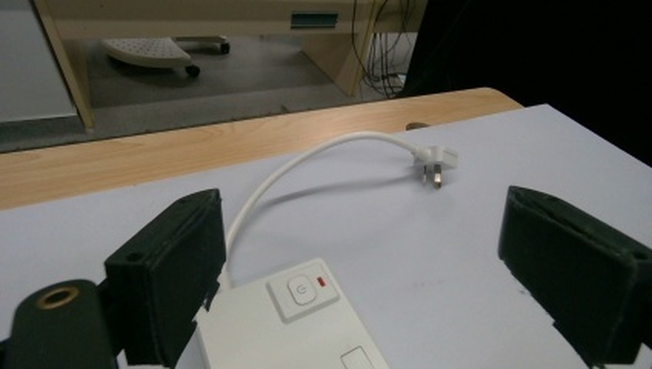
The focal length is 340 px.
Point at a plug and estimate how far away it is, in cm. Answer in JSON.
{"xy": [435, 157], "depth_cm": 31.7}
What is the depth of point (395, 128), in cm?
44.6
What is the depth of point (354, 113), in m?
0.458
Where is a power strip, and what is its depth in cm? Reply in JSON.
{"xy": [282, 323], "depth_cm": 18.7}
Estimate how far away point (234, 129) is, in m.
0.386
